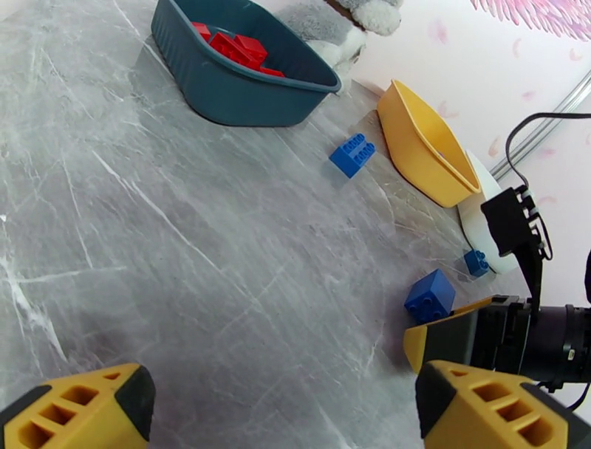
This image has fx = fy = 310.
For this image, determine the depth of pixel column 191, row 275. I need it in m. 0.172 m
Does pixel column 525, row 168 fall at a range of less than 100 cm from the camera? yep
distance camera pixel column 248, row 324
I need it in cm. 17.3 cm
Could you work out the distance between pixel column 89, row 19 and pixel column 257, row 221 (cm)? 34.8 cm
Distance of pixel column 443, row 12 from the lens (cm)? 41.3 cm
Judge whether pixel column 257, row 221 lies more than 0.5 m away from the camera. nope
